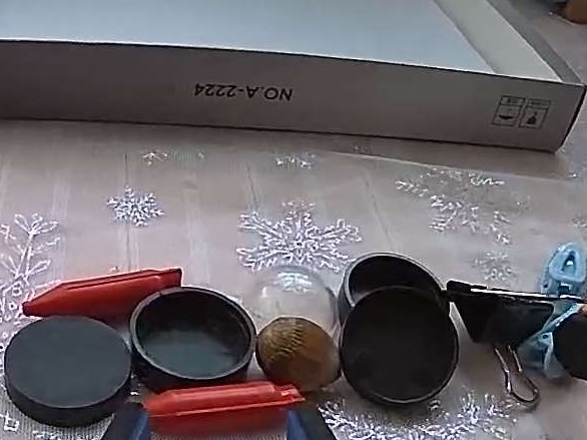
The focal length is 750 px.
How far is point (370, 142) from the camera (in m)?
0.297
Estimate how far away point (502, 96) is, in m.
0.293
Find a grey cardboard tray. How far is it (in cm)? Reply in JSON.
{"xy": [64, 4], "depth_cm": 35.8}
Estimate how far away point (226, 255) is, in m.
0.238
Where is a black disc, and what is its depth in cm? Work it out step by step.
Location: (69, 367)
Endpoints: (4, 371), (130, 371)
Size in pixels = 130 - 4 = 126 px
Real size ≈ 3.2 cm
Distance = focal length * real size / size in pixels = 750 * 3.2 / 126 = 19.0 cm
